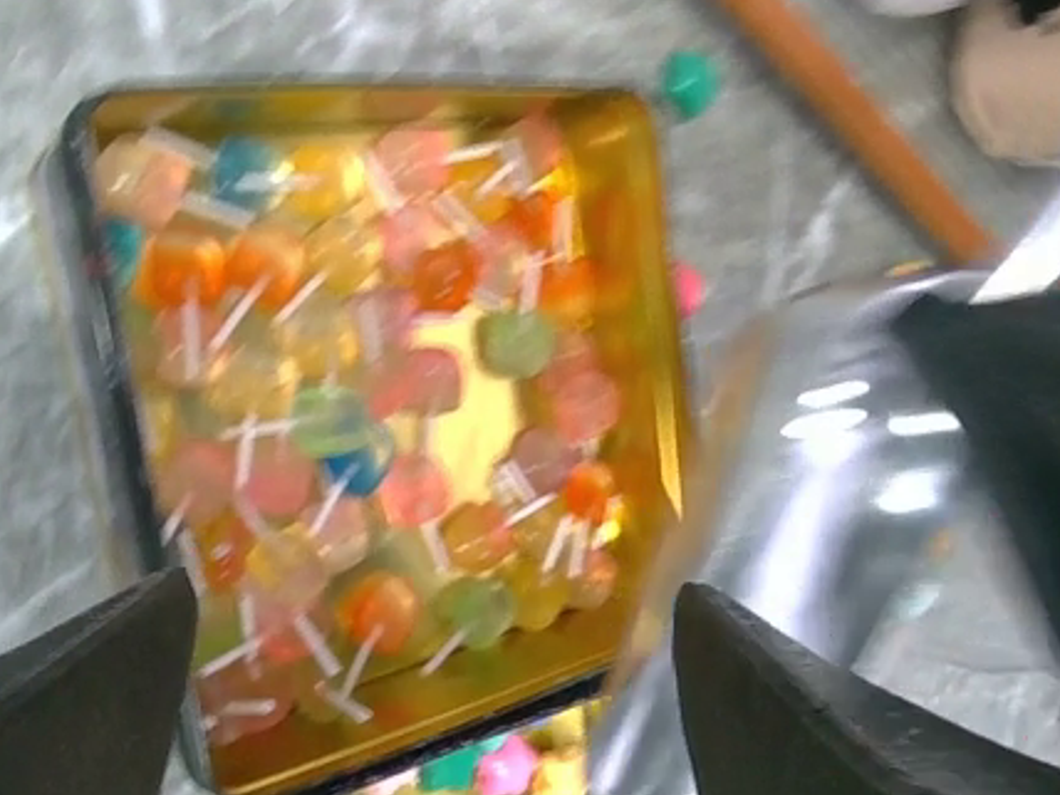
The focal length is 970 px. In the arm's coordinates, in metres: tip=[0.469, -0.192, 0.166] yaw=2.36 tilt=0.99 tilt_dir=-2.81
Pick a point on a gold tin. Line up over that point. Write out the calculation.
Gold tin: at (608, 125)
Spot straight below the gripper: (176, 533)
Offset right in the image: about 0.124 m
Offset up in the image: about 0.124 m
Image right, in the arm's axes = (cos(yaw), sin(yaw)) = (cos(2.36), sin(2.36)) = (-0.710, 0.704)
Image up, in the arm's axes = (-sin(yaw), cos(yaw)) = (-0.704, -0.710)
Move = offset right * image right + offset up * image up = 0.124 * (-0.710, 0.704) + 0.124 * (-0.704, -0.710) = (-0.175, -0.001) m
New position = tip + move = (0.469, -0.192) + (-0.175, -0.001) = (0.294, -0.193) m
Length of the move = sqrt((-0.175)^2 + (-0.001)^2) = 0.175 m
Lined up already (within 0.02 m)? 0.175 >= 0.02, so no
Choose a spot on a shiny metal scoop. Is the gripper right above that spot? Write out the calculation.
Shiny metal scoop: at (823, 491)
Spot straight below the gripper: (176, 533)
Offset right in the image: about 0.068 m
Offset up in the image: about 0.017 m
Image right, in the arm's axes = (cos(yaw), sin(yaw)) = (cos(2.36), sin(2.36)) = (-0.710, 0.704)
Image up, in the arm's axes = (-sin(yaw), cos(yaw)) = (-0.704, -0.710)
Move = offset right * image right + offset up * image up = 0.068 * (-0.710, 0.704) + 0.017 * (-0.704, -0.710) = (-0.060, 0.036) m
New position = tip + move = (0.469, -0.192) + (-0.060, 0.036) = (0.409, -0.156) m
Length of the move = sqrt((-0.060)^2 + 0.036^2) = 0.070 m
Lined up (within 0.02 m)? 0.070 >= 0.02, so no
